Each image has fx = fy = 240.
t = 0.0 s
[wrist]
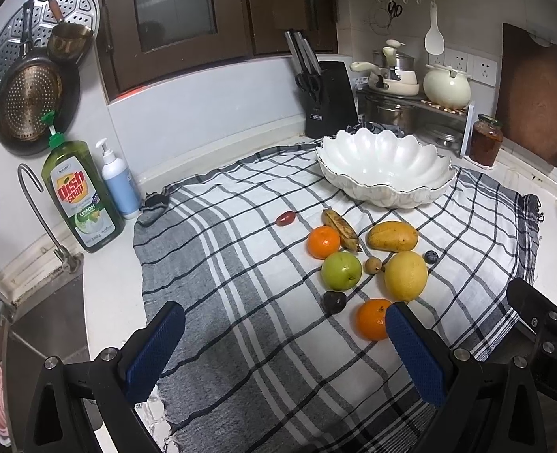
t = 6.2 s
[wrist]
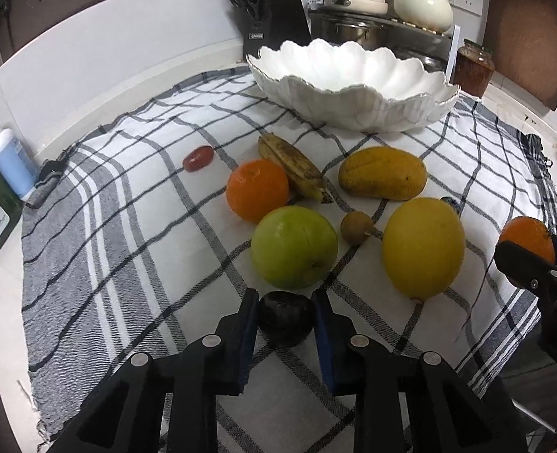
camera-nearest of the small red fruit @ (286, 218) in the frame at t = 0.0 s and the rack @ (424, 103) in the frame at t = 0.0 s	the small red fruit
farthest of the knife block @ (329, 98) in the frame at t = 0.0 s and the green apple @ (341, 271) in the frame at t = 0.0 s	the knife block
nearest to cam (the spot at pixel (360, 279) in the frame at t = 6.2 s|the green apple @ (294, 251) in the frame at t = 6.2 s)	the green apple @ (294, 251) in the frame at t = 6.2 s
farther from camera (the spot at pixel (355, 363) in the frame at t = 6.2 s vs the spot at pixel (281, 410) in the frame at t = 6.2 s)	the spot at pixel (281, 410) in the frame at t = 6.2 s
